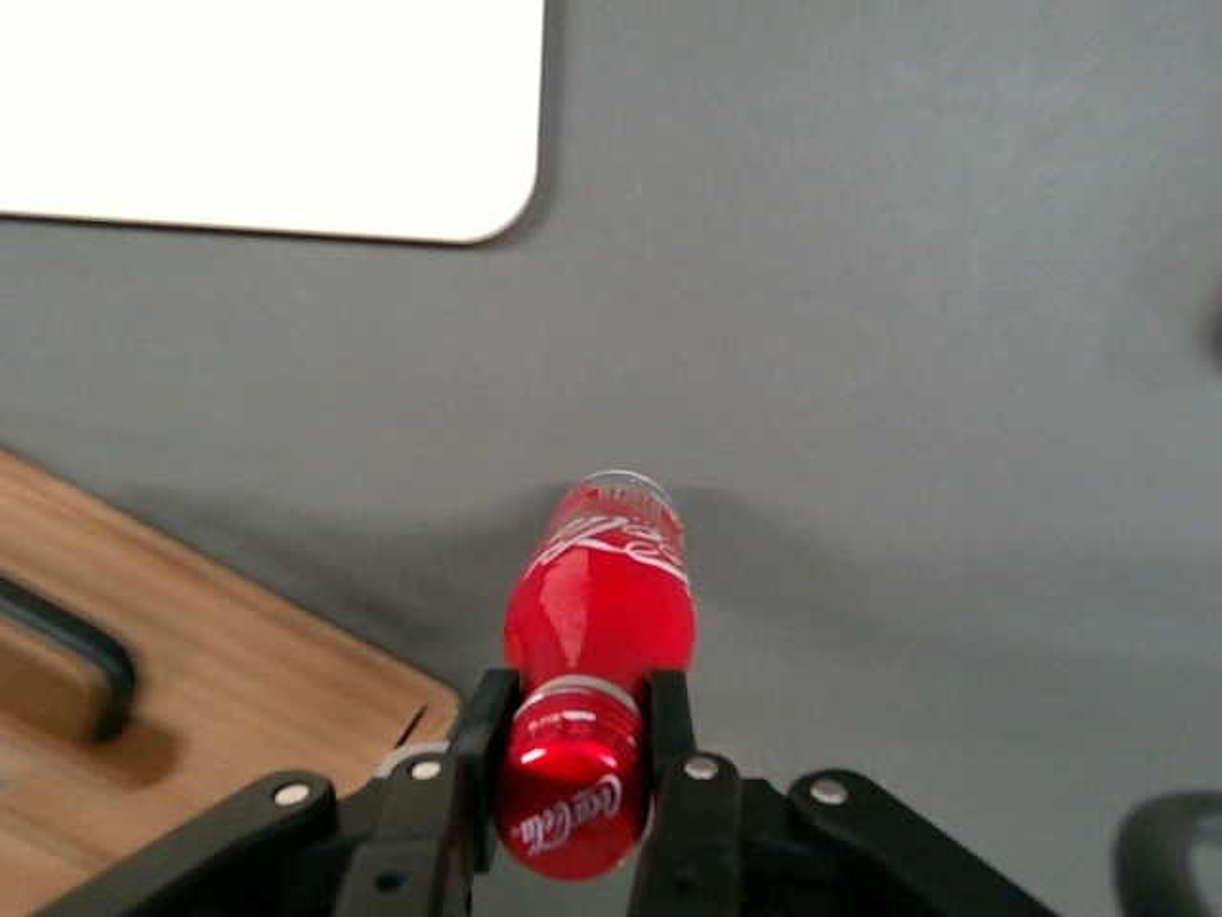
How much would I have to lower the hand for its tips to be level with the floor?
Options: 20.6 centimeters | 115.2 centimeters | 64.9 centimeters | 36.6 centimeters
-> 20.6 centimeters
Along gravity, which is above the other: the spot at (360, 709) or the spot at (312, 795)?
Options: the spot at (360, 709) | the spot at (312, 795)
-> the spot at (312, 795)
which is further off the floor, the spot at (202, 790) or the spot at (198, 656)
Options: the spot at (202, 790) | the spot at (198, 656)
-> the spot at (202, 790)
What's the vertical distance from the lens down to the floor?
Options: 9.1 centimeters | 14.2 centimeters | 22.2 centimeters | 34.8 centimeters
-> 34.8 centimeters
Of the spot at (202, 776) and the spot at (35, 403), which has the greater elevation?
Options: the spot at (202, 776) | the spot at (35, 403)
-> the spot at (202, 776)
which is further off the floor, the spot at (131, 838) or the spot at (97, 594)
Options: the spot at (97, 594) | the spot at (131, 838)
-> the spot at (131, 838)
